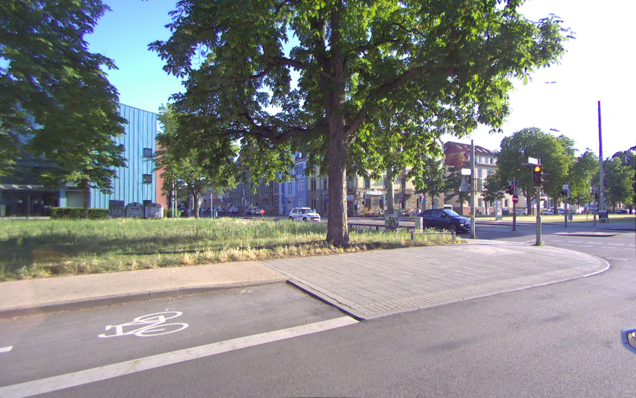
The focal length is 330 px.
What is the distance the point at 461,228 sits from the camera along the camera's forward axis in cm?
2061

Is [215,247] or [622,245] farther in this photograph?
[622,245]

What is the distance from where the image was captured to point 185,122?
34.6 feet

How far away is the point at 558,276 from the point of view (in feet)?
22.0

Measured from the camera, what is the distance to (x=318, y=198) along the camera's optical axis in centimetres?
6435

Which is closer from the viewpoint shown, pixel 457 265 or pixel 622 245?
pixel 457 265

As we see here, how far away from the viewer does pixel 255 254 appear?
8208 mm

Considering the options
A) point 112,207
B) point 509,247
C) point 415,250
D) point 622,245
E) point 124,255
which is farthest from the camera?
point 112,207

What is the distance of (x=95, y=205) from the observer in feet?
128

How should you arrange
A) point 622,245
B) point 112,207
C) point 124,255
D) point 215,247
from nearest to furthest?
1. point 124,255
2. point 215,247
3. point 622,245
4. point 112,207

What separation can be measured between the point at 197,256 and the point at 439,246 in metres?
7.15

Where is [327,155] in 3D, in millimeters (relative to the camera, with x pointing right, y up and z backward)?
(216, 1362, -9974)

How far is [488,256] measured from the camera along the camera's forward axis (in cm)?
873

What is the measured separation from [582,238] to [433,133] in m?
8.23

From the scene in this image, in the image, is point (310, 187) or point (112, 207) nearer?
point (112, 207)

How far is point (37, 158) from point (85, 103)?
1.68 m

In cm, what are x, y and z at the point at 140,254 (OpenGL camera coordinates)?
(-419, -120, -759)

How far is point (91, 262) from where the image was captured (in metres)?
6.71

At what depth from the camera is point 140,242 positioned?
9.87 meters

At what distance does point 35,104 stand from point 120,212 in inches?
955

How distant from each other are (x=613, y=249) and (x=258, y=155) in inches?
540

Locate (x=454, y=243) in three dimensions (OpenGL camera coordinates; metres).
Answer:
(4.49, -1.36, -10.88)

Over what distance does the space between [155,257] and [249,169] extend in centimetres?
833
